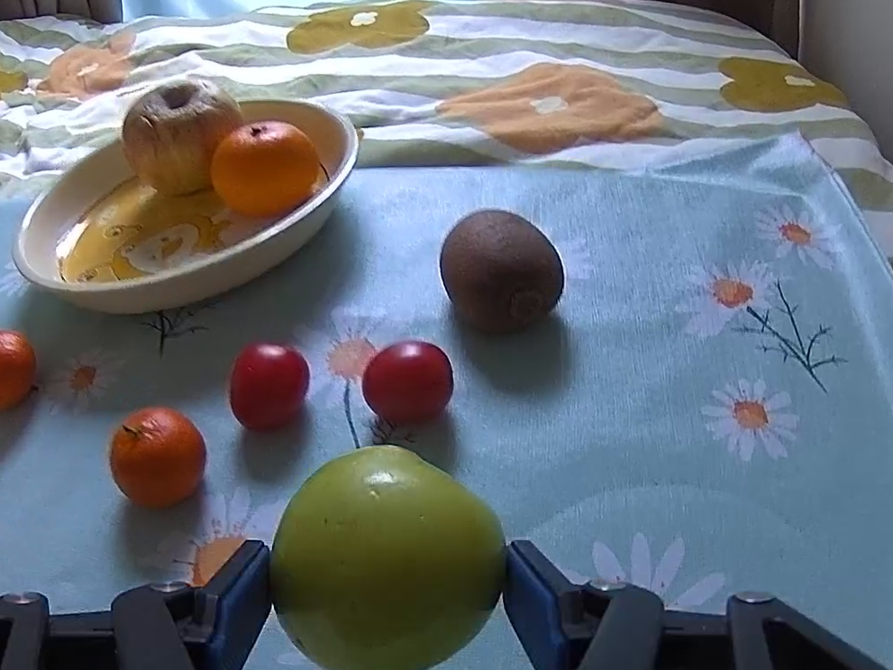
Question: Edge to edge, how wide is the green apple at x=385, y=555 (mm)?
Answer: 45

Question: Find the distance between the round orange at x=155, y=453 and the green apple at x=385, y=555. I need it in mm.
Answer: 129

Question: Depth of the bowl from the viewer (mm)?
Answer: 346

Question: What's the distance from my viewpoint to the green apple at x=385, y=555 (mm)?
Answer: 120

